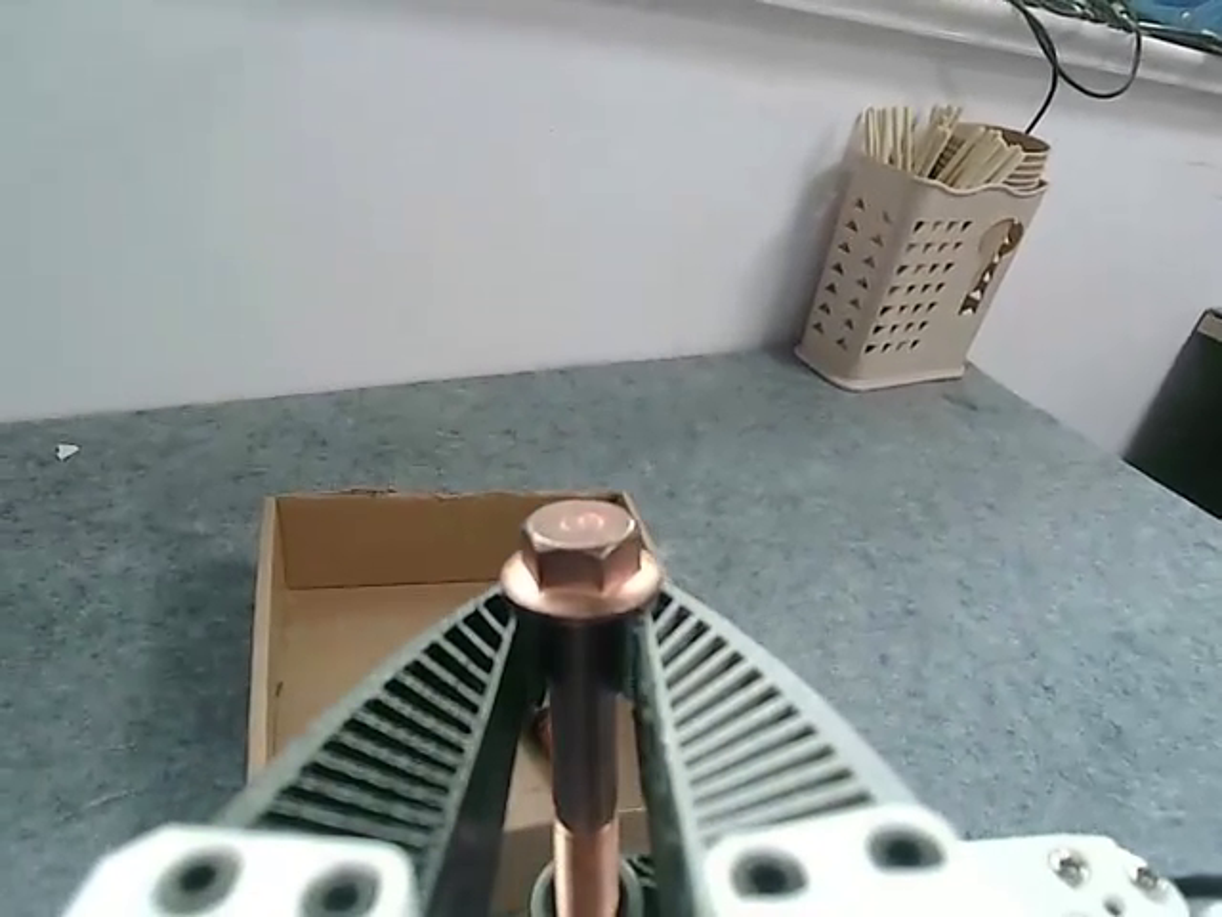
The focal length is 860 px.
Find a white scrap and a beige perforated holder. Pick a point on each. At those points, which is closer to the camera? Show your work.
White scrap: pixel (67, 451), depth ≈ 41.2 cm
Beige perforated holder: pixel (913, 268), depth ≈ 63.4 cm
Compare the depths: 41.2 < 63.4
Closer: white scrap
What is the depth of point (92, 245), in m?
0.399
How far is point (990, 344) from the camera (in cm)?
84.4
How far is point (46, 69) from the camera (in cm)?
35.3
